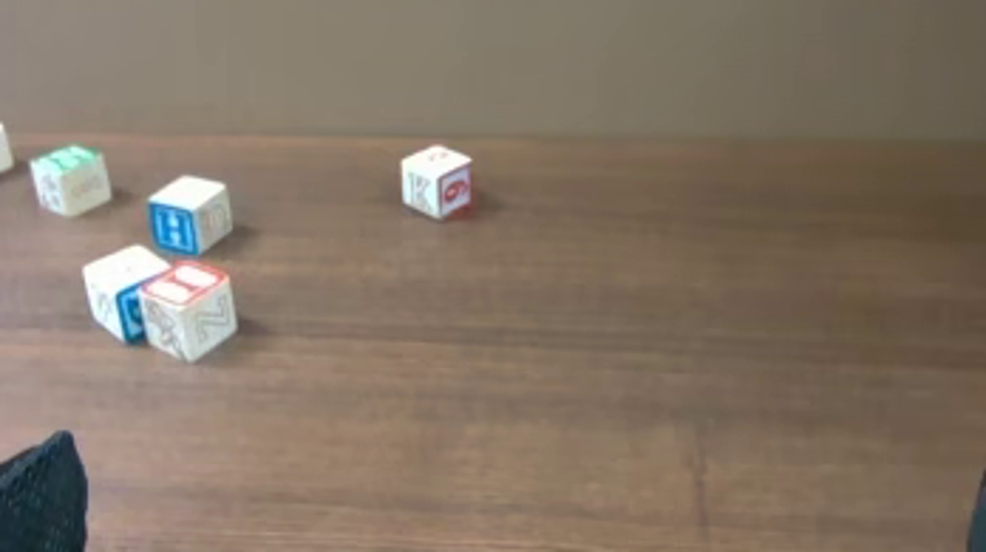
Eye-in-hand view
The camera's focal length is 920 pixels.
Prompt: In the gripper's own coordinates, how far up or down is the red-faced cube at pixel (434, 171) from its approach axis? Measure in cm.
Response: Down: 15.5 centimeters.

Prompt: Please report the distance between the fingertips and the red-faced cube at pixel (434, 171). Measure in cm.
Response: Approx. 43.5 centimeters.

